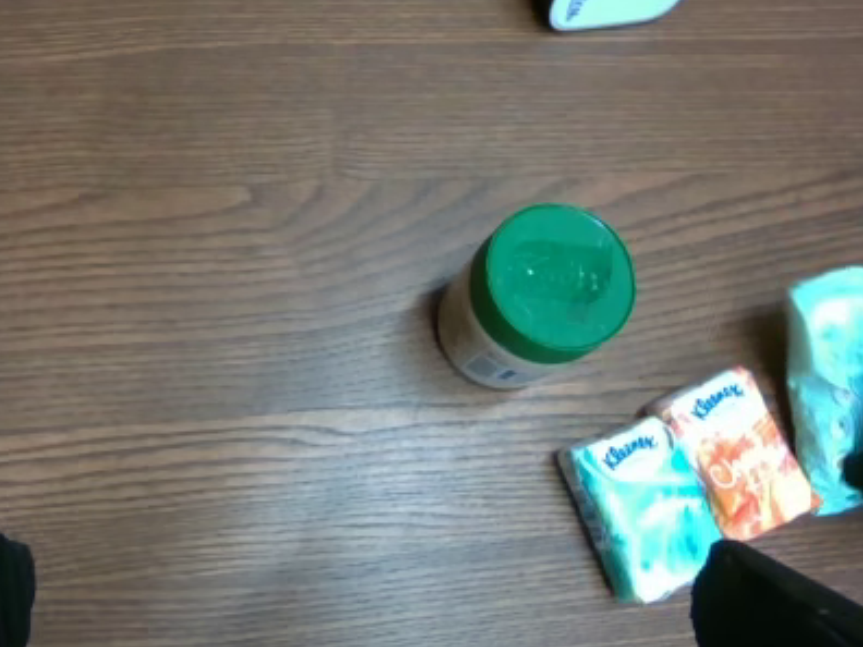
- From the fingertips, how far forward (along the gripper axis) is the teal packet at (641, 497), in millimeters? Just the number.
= 186
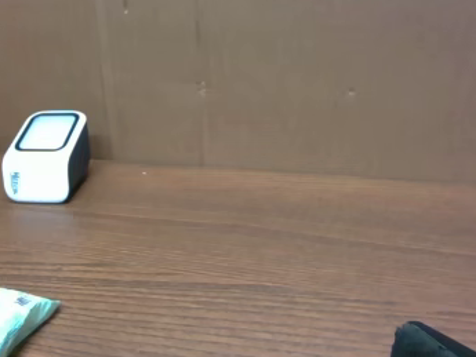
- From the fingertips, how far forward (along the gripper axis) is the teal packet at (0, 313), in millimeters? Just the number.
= 199
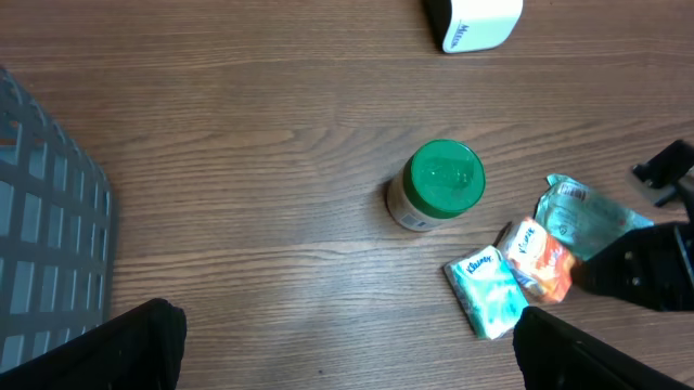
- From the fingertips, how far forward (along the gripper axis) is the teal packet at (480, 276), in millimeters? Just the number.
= 191
